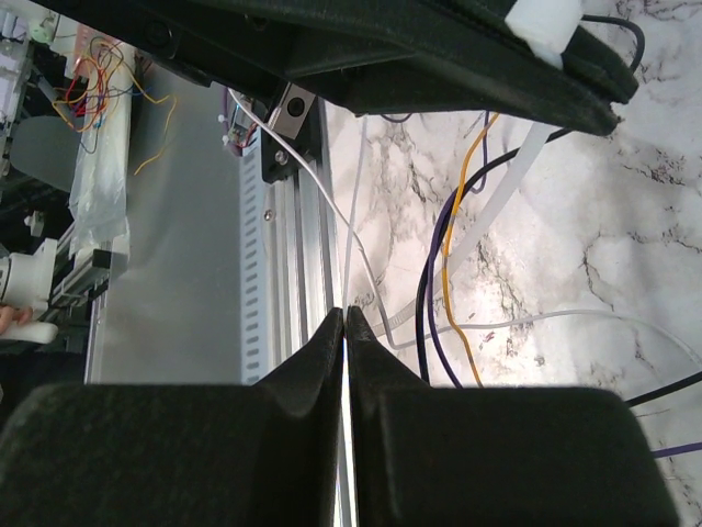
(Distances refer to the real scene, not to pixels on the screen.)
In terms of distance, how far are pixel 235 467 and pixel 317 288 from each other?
0.288 m

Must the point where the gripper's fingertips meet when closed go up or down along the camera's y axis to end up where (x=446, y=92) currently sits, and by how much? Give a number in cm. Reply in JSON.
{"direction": "up", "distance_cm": 5.8}

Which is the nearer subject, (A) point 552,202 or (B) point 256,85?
(B) point 256,85

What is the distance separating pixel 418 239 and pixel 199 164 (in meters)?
0.343

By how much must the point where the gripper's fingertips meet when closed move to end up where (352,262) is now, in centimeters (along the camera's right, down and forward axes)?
(0.5, -2.0, 14.3)

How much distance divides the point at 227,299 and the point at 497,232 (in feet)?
0.871

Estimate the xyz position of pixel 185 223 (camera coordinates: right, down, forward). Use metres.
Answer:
(-0.193, -0.049, 0.496)

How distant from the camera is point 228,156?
0.451 meters

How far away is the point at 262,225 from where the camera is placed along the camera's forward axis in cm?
37.8

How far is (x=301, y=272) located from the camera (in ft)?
1.094

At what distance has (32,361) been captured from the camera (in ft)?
2.645

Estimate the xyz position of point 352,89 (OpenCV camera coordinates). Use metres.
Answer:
(0.000, -0.051, 0.124)

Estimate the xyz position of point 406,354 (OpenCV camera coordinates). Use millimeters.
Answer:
(30, 51, 248)

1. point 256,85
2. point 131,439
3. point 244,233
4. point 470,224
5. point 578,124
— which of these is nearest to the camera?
point 131,439

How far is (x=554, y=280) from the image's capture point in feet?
0.649

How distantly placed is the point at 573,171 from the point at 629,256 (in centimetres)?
4.7

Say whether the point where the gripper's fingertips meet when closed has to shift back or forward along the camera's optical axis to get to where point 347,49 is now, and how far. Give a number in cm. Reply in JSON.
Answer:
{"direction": "back", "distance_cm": 5.6}

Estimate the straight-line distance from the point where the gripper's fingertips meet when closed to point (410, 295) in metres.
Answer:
0.111

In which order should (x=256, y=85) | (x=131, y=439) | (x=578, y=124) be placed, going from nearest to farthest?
1. (x=131, y=439)
2. (x=578, y=124)
3. (x=256, y=85)

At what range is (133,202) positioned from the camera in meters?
0.635

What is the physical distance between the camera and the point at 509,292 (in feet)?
0.695

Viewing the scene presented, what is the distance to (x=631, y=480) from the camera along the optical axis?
0.029 m

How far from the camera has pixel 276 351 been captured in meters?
0.334

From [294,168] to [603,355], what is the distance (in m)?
0.264

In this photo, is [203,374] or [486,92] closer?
[486,92]

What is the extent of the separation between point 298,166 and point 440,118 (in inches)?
5.38

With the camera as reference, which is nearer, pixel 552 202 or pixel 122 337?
pixel 552 202
